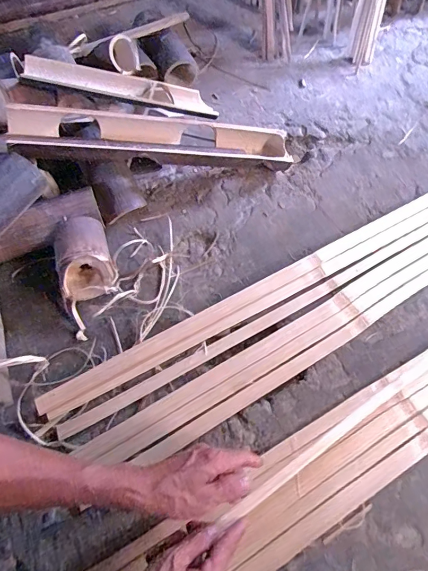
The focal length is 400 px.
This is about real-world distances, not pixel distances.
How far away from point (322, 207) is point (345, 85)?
0.37 metres

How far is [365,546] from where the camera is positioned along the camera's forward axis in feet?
1.81

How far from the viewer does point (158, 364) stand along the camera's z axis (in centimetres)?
61.9

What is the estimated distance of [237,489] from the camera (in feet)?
1.59

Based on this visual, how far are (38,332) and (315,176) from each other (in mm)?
575

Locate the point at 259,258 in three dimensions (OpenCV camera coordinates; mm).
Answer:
(80, -53, 708)

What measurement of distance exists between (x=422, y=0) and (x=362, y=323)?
3.269 ft

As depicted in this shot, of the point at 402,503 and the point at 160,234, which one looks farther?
the point at 160,234

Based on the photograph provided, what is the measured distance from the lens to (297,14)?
3.116 ft

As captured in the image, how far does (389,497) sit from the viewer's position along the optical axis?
1.869 feet

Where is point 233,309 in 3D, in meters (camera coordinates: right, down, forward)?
(0.031, 0.031, 0.658)

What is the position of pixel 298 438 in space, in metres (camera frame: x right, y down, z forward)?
(0.117, 0.200, 0.593)

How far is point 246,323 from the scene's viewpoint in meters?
0.66

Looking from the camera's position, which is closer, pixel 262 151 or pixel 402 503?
pixel 402 503

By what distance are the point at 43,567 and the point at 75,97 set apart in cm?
68.0

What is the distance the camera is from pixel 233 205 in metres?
0.75

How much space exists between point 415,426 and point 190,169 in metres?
0.57

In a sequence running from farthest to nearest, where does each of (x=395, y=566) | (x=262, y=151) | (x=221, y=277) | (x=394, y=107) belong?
1. (x=394, y=107)
2. (x=262, y=151)
3. (x=221, y=277)
4. (x=395, y=566)

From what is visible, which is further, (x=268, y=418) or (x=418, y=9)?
(x=418, y=9)

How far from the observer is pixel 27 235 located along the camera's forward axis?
2.082 ft

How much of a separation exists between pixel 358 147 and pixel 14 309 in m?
0.73

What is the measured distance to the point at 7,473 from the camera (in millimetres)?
404

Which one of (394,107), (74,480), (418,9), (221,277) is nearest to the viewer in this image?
(74,480)
